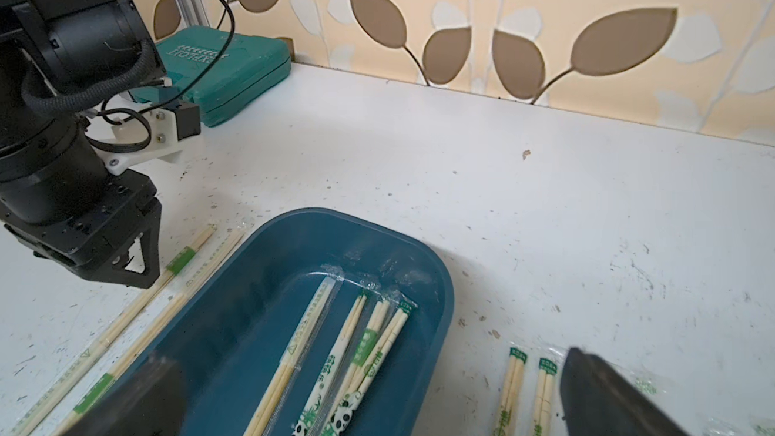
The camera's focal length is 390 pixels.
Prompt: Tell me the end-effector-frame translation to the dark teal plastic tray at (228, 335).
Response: Left: 10.9 cm, down: 16.4 cm, forward: 15.5 cm.

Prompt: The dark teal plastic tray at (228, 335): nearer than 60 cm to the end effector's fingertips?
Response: Yes.

